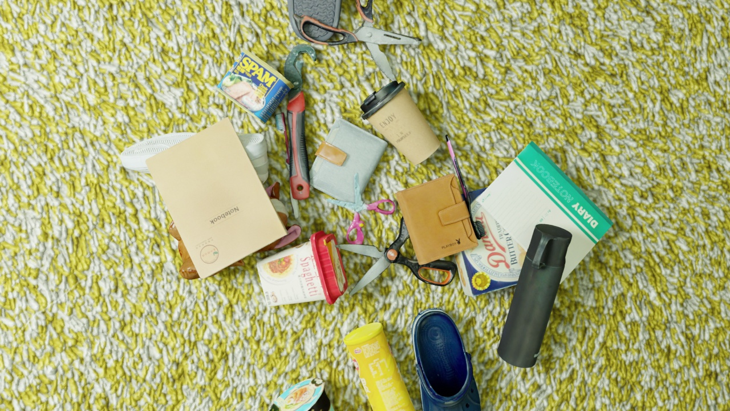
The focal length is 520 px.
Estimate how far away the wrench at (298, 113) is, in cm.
90.2
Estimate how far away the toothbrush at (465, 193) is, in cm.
89.8
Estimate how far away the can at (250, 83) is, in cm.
87.8
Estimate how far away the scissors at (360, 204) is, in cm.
90.5
